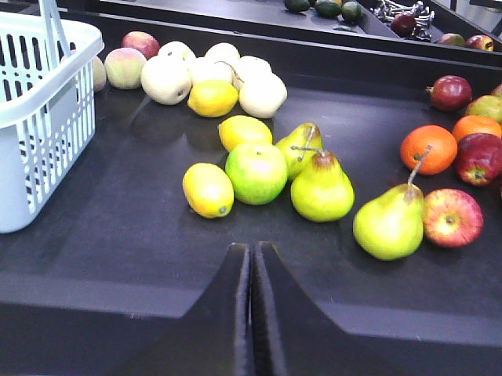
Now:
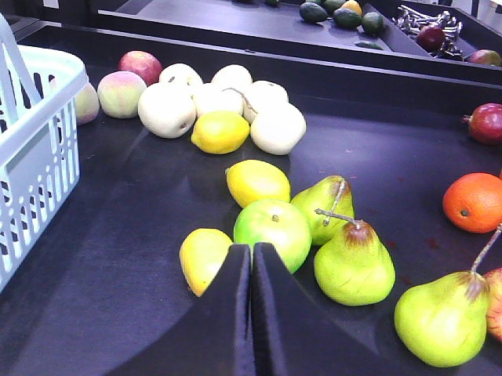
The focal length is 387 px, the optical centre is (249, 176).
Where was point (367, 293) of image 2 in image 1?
[331, 208]
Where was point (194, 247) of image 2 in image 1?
[194, 175]
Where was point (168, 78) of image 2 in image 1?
[166, 53]
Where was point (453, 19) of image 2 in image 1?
[427, 8]
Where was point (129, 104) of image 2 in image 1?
[132, 75]
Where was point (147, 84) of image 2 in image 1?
[148, 58]
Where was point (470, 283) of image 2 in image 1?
[407, 191]
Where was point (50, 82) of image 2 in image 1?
[71, 49]
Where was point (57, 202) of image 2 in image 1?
[79, 147]
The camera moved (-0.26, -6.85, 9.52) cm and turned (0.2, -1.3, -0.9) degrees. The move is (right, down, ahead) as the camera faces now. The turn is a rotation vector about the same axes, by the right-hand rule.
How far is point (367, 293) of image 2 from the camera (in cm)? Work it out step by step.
In image 1: (331, 208)
Lens distortion: small
With the camera's turn undone = (331, 208) rotated by (-0.2, 1.3, 0.9) degrees = (340, 211)
Disparity in y = 211 - 293 = -82 px
Pixels from centre = 211 - 176 = 35 px
Depth = (focal length · move down - pixels from centre · move ahead) / disparity = (387 · (-6.85) - 35 · 9.52) / (-82) = (-2650.95 - 333.2) / (-82) = -2984.15 / (-82) = 36.4 cm
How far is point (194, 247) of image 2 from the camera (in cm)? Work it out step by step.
In image 1: (194, 175)
Lens distortion: small
With the camera's turn undone = (194, 175) rotated by (-0.2, 1.3, 0.9) degrees = (203, 176)
Disparity in y = 176 - 247 = -71 px
Pixels from centre = 176 - 176 = 0 px
Depth = (focal length · move down - pixels from centre · move ahead) / disparity = (387 · (-6.85) - 0 · 9.52) / (-71) = (-2650.95 - 0) / (-71) = -2650.95 / (-71) = 37.3 cm
